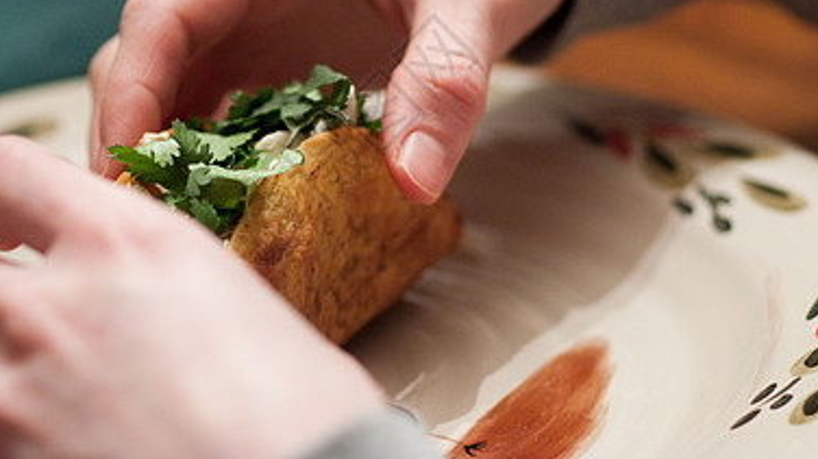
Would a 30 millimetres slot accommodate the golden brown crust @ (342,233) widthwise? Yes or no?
No
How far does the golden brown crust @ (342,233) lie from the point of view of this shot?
Roughly 483 millimetres.
